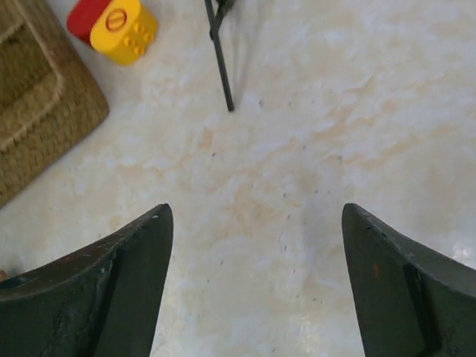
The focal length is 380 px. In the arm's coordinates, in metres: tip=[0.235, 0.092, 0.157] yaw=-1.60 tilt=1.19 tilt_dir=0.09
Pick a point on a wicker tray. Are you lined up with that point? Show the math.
Wicker tray: at (3, 99)
Where the gripper would land if lowered vertically: (315, 242)
Gap right in the image ≈ -0.318 m
Gap up in the image ≈ 0.152 m
Image right, in the arm's axes = (cos(yaw), sin(yaw)) = (cos(-1.60), sin(-1.60)) = (-0.029, -1.000)
Image up, in the arm's axes = (-sin(yaw), cos(yaw)) = (1.000, -0.029)
Move = gap right × image right + gap up × image up = -0.318 × (-0.029, -1.000) + 0.152 × (1.000, -0.029) = (0.161, 0.314) m
New position = tip + move = (0.235, 0.092) + (0.161, 0.314) = (0.396, 0.406) m
Length of the move = √(0.161² + 0.314²) = 0.353 m
Lined up (within 0.02 m)? 0.353 ≥ 0.02, so no
